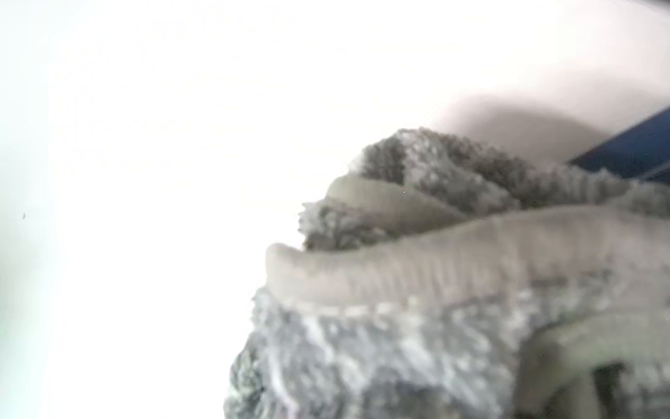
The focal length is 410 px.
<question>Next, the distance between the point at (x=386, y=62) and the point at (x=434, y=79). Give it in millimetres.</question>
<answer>18 millimetres.</answer>
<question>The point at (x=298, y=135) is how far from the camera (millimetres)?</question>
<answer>141 millimetres.</answer>
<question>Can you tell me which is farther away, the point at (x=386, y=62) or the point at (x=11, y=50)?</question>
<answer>The point at (x=11, y=50).</answer>
